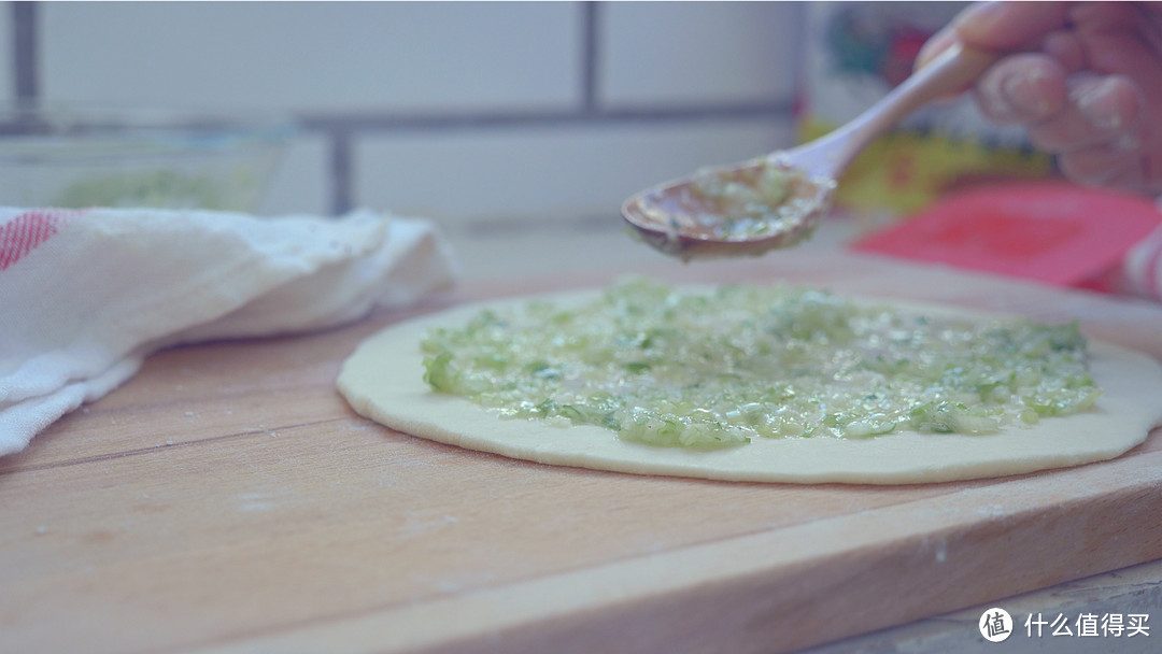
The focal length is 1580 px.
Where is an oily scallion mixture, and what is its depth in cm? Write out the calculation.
Location: (756, 367)
Endpoints: (426, 358), (1101, 391)
Apparent span = √((1101 − 426)² + (391 − 358)²) = 676 px
True span ≈ 19.1 cm
Distance from the camera = focal length × true span / apparent span = 1580 × 19.1 / 676 = 44.6 cm
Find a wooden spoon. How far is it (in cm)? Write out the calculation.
Location: (782, 179)
Endpoints: (653, 245), (995, 60)
Apparent span = √((995 − 653)² + (245 − 60)²) = 389 px
True span ≈ 12.1 cm
Distance from the camera = focal length × true span / apparent span = 1580 × 12.1 / 389 = 49.1 cm
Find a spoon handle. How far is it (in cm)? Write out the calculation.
Location: (894, 110)
Endpoints: (801, 168), (996, 54)
Apparent span = √((996 − 801)² + (168 − 54)²) = 226 px
True span ≈ 7.2 cm
Distance from the camera = focal length × true span / apparent span = 1580 × 7.2 / 226 = 50.3 cm
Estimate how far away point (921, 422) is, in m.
0.40
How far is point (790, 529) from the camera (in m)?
0.35
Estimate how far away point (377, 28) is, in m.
0.71
